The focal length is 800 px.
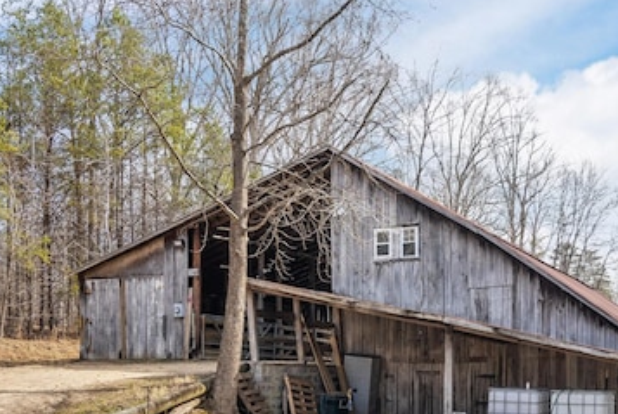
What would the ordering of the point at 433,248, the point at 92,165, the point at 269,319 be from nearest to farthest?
the point at 433,248, the point at 269,319, the point at 92,165

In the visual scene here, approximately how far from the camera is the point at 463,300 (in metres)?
17.7

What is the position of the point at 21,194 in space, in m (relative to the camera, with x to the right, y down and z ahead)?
(-10.52, -0.38, 31.00)

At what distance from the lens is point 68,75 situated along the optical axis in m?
30.5

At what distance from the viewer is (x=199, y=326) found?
22.1 meters

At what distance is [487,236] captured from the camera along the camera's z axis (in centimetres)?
1720

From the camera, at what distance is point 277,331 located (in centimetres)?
2358

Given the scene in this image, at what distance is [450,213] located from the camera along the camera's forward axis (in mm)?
17797

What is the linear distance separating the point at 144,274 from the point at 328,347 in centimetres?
573

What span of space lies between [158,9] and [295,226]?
685 centimetres

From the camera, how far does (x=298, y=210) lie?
21732 mm

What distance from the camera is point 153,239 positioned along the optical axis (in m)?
22.3

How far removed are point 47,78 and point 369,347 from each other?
17379 millimetres

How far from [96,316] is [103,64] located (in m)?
9.07

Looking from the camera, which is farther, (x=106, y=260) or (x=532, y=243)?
(x=532, y=243)

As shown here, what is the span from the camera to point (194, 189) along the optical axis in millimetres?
32870

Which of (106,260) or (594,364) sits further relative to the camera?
(106,260)

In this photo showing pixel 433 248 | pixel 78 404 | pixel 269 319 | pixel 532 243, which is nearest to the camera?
pixel 78 404

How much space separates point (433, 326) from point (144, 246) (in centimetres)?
883

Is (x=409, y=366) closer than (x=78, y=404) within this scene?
No

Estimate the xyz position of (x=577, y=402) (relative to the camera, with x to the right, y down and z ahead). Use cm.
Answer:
(513, 374, 1463)

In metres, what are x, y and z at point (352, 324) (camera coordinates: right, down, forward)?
(1.10, 2.99, 20.13)

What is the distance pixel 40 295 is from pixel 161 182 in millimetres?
6532
